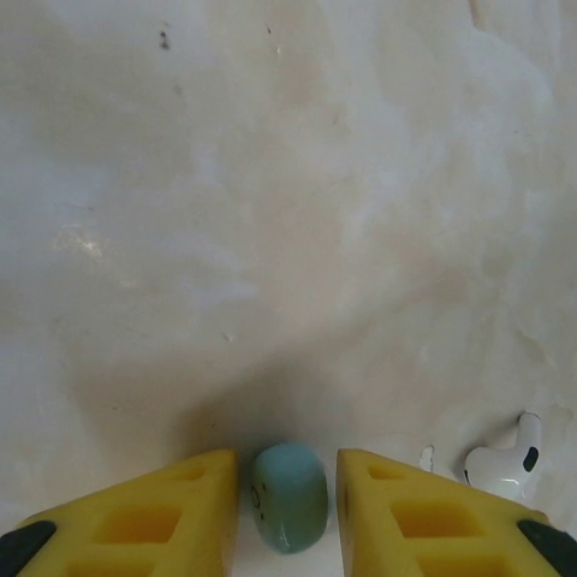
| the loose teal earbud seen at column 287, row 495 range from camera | 3 in |
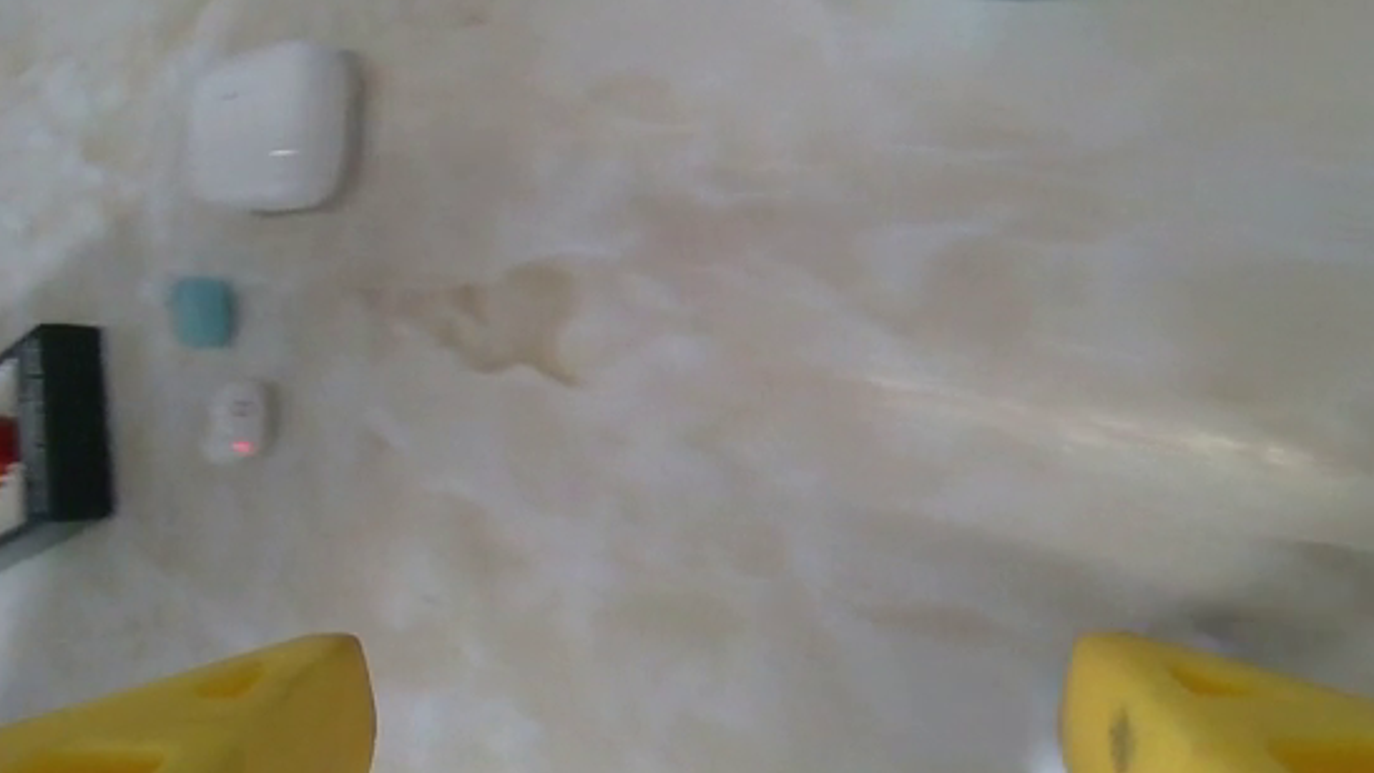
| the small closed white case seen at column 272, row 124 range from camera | 10 in |
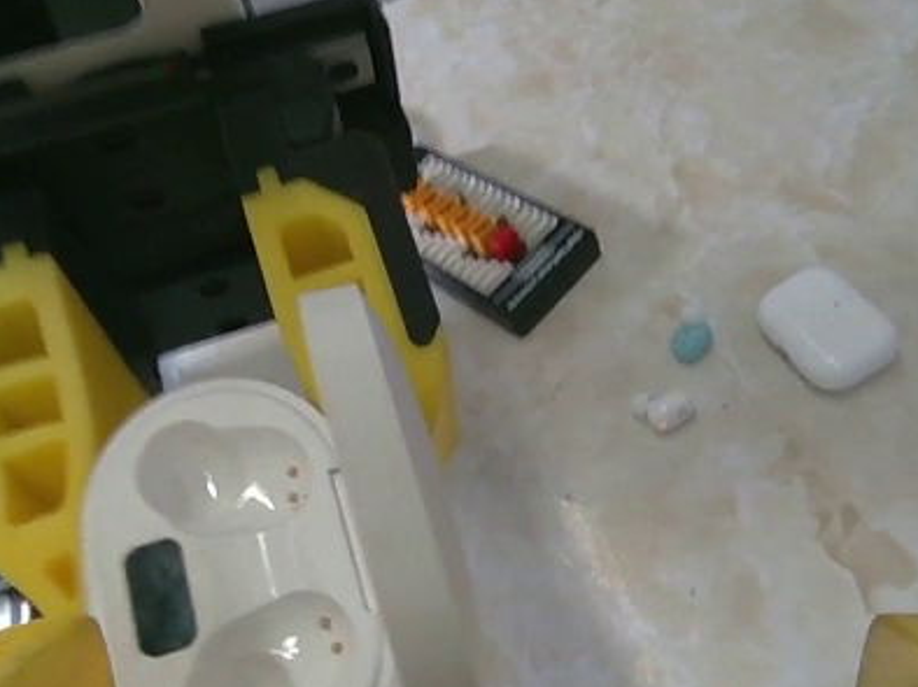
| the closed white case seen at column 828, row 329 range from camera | 16 in |
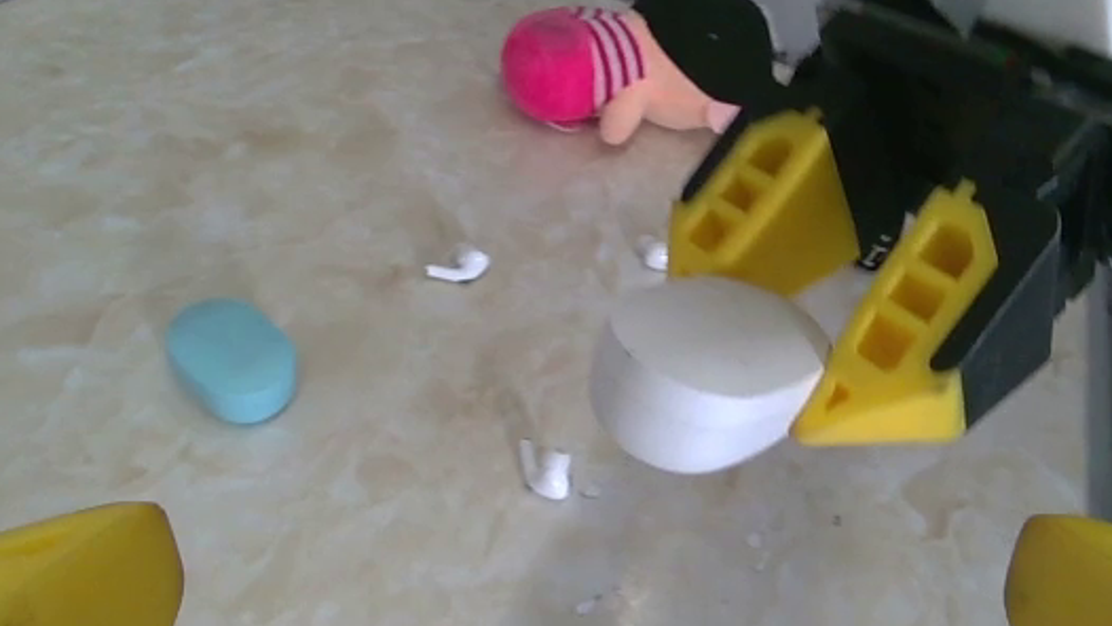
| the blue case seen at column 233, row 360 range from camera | 13 in |
